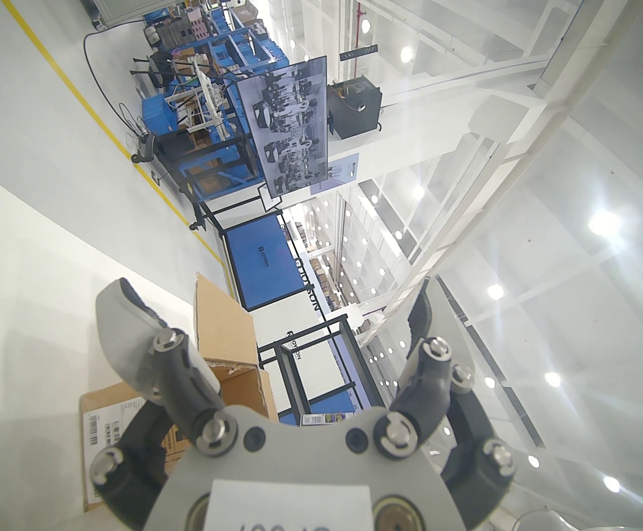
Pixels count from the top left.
need distance pixel x=258, y=312 to pixel x=433, y=111
(in metres) Just the number. 3.78
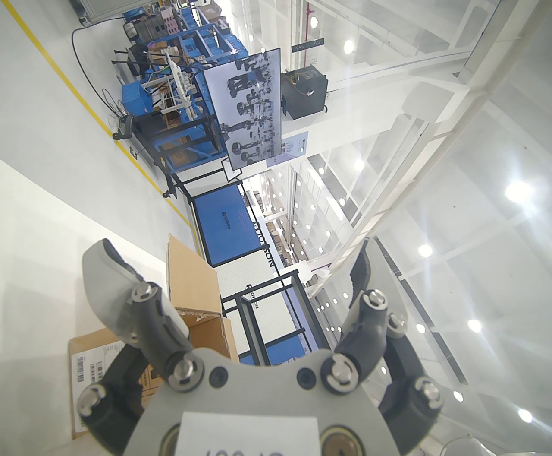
need distance pixel x=415, y=302 to pixel x=316, y=101
(in metres) Just the number. 5.12
